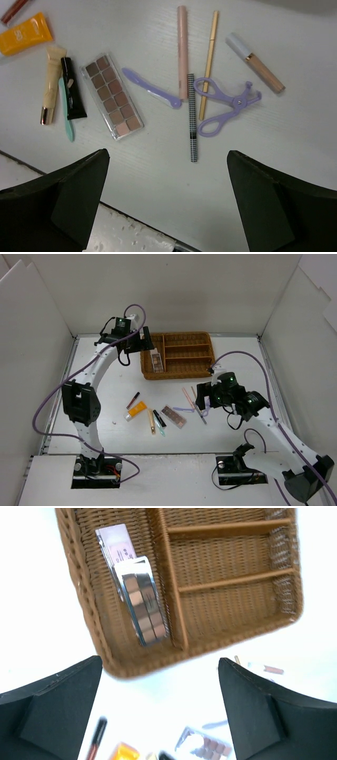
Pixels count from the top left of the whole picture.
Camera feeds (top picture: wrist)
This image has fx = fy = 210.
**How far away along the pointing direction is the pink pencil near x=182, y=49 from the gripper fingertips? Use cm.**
About 19.0 centimeters.

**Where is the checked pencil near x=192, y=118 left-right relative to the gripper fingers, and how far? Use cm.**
Right: 3.6 centimeters.

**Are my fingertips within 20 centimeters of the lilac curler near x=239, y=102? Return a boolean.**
True

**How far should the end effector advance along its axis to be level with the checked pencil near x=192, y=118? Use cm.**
About 12.2 centimeters.

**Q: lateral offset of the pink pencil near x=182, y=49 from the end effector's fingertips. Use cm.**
Right: 2.1 centimeters.

